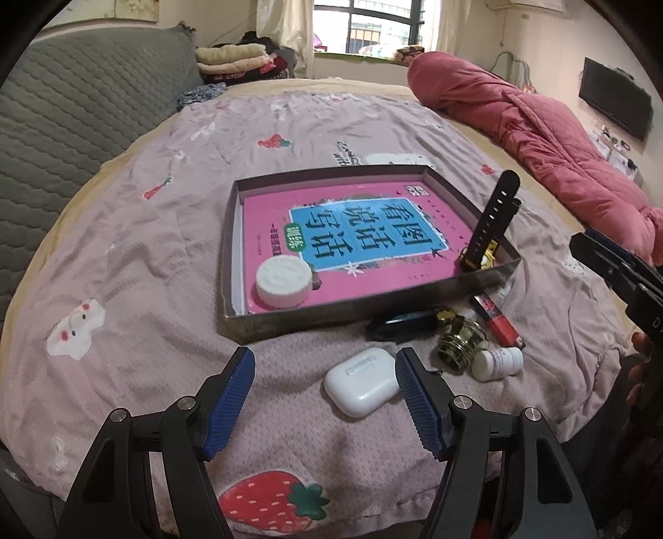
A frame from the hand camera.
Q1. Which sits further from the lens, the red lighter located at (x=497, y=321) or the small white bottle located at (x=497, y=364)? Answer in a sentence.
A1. Of the small white bottle located at (x=497, y=364) and the red lighter located at (x=497, y=321), the one with the larger depth is the red lighter.

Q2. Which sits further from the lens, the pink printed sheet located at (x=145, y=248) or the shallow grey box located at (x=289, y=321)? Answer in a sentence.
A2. Of the shallow grey box located at (x=289, y=321) and the pink printed sheet located at (x=145, y=248), the one with the larger depth is the pink printed sheet.

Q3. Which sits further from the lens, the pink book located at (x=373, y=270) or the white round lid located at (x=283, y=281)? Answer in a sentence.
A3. Of the white round lid located at (x=283, y=281) and the pink book located at (x=373, y=270), the one with the larger depth is the pink book.

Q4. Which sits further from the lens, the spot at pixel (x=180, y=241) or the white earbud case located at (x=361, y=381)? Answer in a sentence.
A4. Of the white earbud case located at (x=361, y=381) and the spot at pixel (x=180, y=241), the one with the larger depth is the spot at pixel (x=180, y=241).

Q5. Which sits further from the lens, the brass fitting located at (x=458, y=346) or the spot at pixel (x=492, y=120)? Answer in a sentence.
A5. Of the spot at pixel (x=492, y=120) and the brass fitting located at (x=458, y=346), the one with the larger depth is the spot at pixel (x=492, y=120).

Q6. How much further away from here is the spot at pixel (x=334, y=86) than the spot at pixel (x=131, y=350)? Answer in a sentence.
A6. Measured from the camera, the spot at pixel (x=334, y=86) sits behind the spot at pixel (x=131, y=350) by 91.2cm.

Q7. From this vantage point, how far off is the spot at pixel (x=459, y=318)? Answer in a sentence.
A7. The spot at pixel (x=459, y=318) has a depth from the camera of 19.6cm.

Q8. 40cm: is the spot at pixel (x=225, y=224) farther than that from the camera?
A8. no

